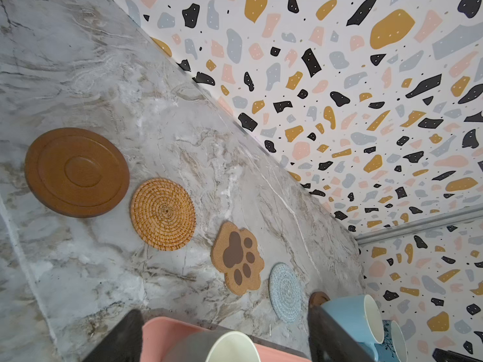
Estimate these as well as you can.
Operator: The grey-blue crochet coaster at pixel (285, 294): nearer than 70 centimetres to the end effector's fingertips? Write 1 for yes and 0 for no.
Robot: 1
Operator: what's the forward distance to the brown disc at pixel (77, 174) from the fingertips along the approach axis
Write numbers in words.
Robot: nineteen centimetres
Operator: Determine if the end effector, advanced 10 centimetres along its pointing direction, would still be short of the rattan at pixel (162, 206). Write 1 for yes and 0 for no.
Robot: 1
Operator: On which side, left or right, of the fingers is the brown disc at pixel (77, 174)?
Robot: left
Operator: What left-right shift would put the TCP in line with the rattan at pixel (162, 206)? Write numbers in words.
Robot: left by nine centimetres
